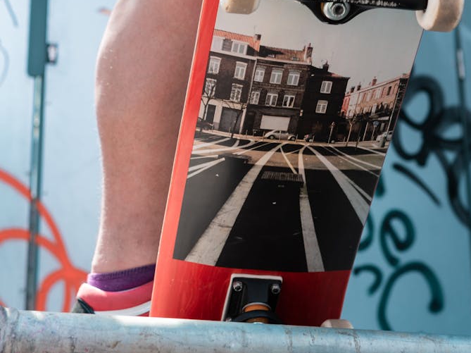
Please tell me the depth of pixel (317, 259) as seen from the camera. Report lengths in centimeters. A rough figure will do. Digits only. Answer: 98
From where this photo was taken, how far away is the red skateboard deck? Report lengths in centimeters. A rough figure will do. Digits only. Answer: 92
Please compute the straight-line distance between the purple sock located at (122, 278) and the red skateboard deck located at (286, 59). Report lengths in centimeters. A rough figure will do. Digits only. Answer: 27
depth from camera for the purple sock located at (122, 278)
Report lengths in centimeters. A rough figure will do. Digits only. Answer: 96
What is the depth value of pixel (217, 75)? Report lengths in centimeters. A rough figure will do. Digits only. Answer: 91
how far away is pixel (256, 282) from the camera in this shot
Report lengths in centimeters. A rough figure will do. Digits only. Answer: 96
Distance of pixel (161, 190) relative to pixel (317, 259)? Report lengths in centimeters. A rough figure will do. Digits only. Answer: 17
Please report the distance between the lens and pixel (161, 190). Report lengths in centimeters. A rough figure will do. Digits only. Answer: 98
